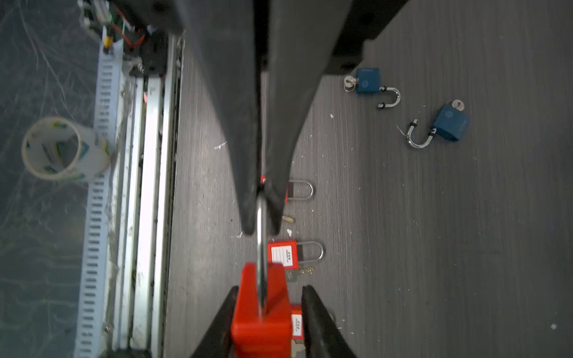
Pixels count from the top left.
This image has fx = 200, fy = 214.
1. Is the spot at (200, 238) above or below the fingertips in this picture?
The spot at (200, 238) appears above the fingertips in the picture.
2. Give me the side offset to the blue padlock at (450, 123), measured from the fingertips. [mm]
That's 281 mm to the right.
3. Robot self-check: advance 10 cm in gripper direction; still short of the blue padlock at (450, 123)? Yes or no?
yes
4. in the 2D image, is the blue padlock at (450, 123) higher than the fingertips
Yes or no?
Yes.
